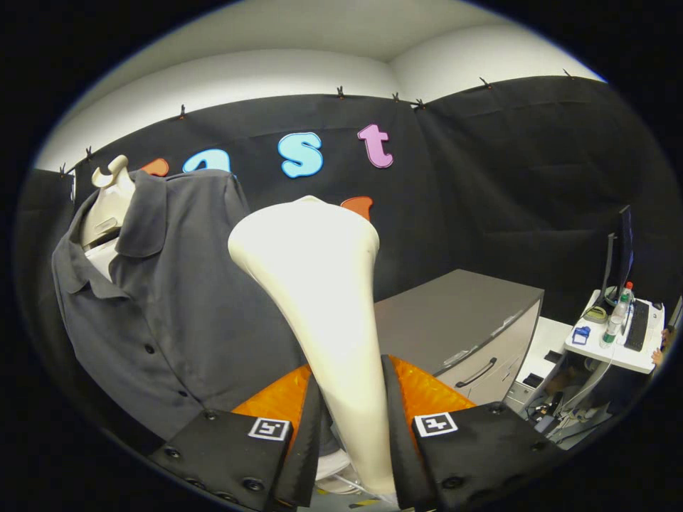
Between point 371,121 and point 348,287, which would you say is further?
point 371,121

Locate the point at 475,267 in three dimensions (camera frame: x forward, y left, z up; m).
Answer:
(1.181, -0.768, -0.066)

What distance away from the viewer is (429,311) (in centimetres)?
46.6

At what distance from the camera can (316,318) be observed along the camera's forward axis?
0.363 ft

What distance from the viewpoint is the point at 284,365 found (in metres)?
0.281

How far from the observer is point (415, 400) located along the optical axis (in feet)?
0.259

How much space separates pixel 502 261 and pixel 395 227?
62.5 cm

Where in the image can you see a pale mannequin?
(108, 203)

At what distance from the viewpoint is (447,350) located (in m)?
0.325

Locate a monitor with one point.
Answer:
(622, 249)

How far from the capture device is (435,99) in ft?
3.687

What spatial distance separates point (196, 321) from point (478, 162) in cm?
137.4

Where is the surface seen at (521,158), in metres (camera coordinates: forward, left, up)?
(0.780, -0.866, 0.567)

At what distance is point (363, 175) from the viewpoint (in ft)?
3.551

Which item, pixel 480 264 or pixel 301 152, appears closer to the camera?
pixel 301 152

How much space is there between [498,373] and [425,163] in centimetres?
129.1

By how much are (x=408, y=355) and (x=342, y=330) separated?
29.4cm

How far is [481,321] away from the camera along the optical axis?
1.231ft

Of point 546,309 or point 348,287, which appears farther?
point 546,309
